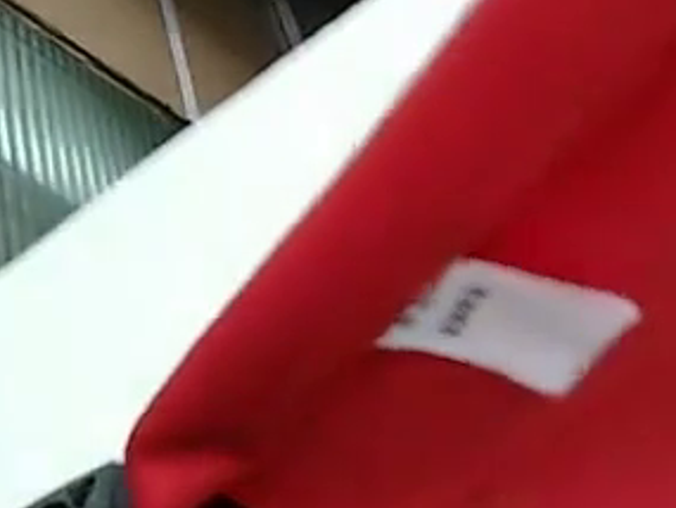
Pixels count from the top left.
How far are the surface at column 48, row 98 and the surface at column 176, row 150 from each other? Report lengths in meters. approx 0.887 m
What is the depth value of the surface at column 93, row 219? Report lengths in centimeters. 61.2 cm from the camera.
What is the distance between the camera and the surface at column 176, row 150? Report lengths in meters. Somewhere near 0.596 m.
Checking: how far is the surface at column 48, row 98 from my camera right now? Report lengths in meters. Roughly 1.418 m from the viewpoint.
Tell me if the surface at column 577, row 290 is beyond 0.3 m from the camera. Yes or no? no
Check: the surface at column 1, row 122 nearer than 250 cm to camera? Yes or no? yes
